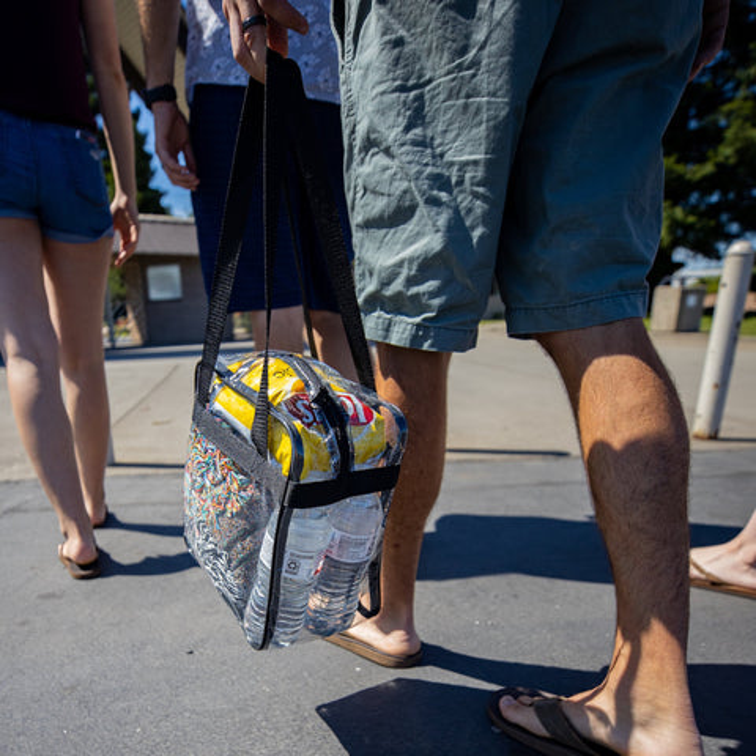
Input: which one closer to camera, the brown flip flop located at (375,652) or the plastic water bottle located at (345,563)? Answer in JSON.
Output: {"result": "plastic water bottle"}
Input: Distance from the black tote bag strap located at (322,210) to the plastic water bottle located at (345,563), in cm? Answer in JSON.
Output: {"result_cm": 42.3}
